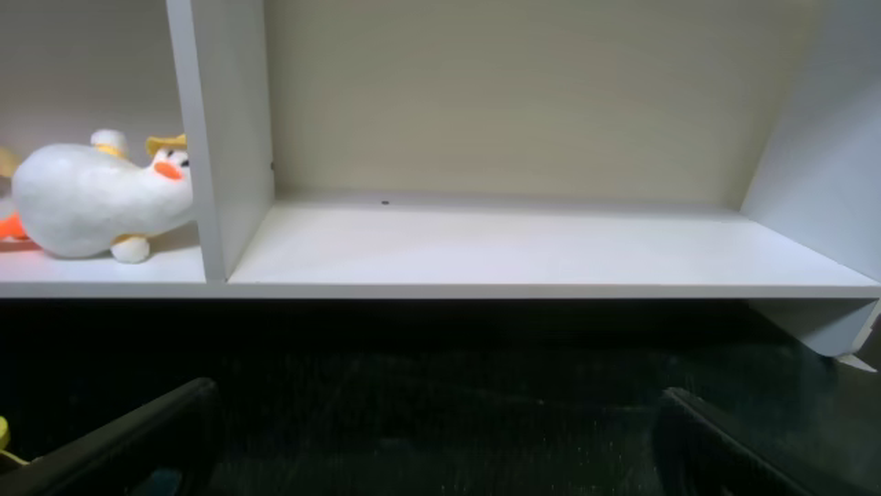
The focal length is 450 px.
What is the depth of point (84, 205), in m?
0.290
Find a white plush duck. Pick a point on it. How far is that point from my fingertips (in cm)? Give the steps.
Where the fingertips would meet: pixel (439, 391), depth ≈ 9.9 cm
White plush duck: pixel (97, 201), depth ≈ 29.1 cm
Forward = object depth - fingertip depth = 29.1 - 9.9 = 19.2 cm
Right of the fingertips ≈ -22.2 cm
Down from the fingertips ≈ -6.3 cm
Distance = sqrt(forward^2 + right^2 + down^2) = sqrt(19.2^2 + (-22.2)^2 + (-6.3)^2) = 30.0 cm
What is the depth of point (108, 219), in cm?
29.7
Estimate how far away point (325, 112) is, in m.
0.439
